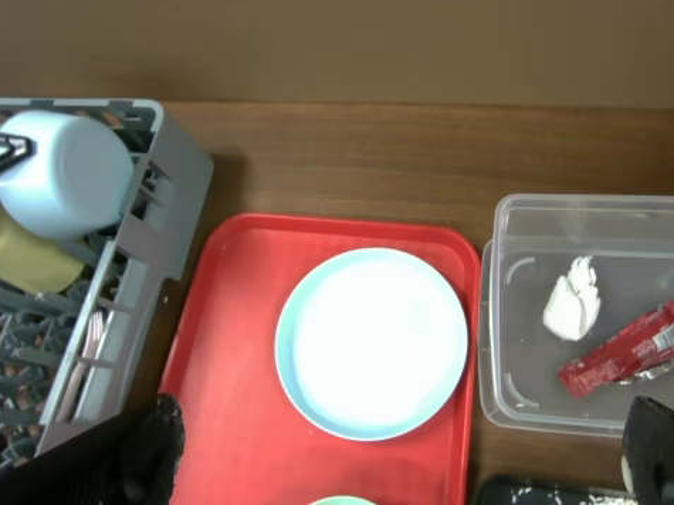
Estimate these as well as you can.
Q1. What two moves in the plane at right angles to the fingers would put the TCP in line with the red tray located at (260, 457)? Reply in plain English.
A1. Slide 0.134 metres left and 0.282 metres down.

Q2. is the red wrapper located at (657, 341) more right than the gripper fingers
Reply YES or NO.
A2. YES

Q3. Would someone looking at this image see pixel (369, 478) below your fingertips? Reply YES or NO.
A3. YES.

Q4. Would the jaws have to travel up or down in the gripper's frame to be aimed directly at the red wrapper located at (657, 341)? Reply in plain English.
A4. It's down in the gripper's frame.

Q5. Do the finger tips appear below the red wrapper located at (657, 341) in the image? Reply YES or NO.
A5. YES.

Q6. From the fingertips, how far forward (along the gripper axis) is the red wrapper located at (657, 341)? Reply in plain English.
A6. Approximately 0.273 metres.

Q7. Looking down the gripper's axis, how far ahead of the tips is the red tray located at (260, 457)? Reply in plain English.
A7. I'd say 0.233 metres.

